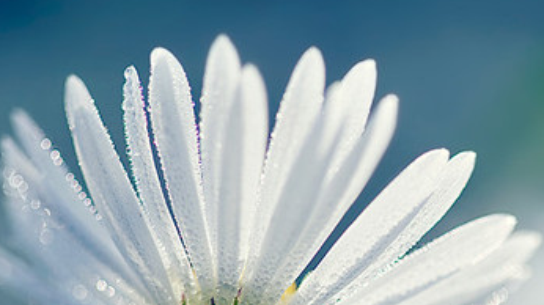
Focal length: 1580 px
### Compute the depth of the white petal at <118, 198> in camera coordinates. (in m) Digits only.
0.082

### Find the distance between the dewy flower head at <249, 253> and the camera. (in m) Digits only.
0.084

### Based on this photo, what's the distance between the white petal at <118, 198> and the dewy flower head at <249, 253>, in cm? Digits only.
0.7

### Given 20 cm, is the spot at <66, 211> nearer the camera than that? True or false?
True

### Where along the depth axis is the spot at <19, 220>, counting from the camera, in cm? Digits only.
8.1

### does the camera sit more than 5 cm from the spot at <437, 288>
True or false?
True

